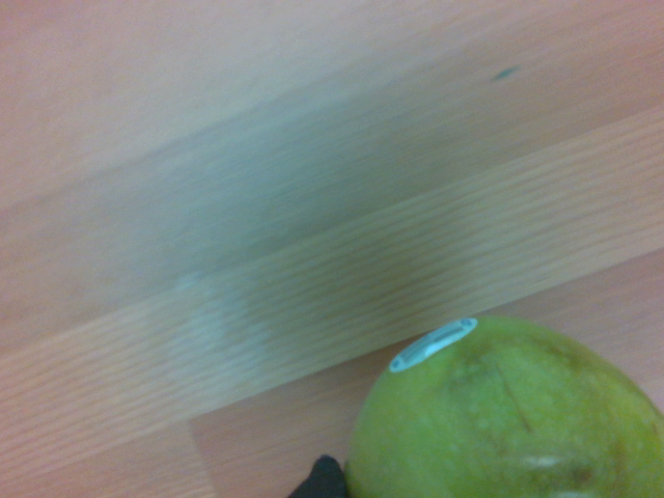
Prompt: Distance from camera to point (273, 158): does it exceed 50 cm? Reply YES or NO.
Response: NO.

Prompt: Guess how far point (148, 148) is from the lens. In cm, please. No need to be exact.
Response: Roughly 18 cm.

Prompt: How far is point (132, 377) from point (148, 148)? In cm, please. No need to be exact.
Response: Roughly 7 cm.

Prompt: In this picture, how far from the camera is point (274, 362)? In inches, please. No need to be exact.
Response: Roughly 7 in.

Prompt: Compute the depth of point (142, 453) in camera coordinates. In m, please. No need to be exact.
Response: Roughly 0.19 m.

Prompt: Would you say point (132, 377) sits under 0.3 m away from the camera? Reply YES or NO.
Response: YES.

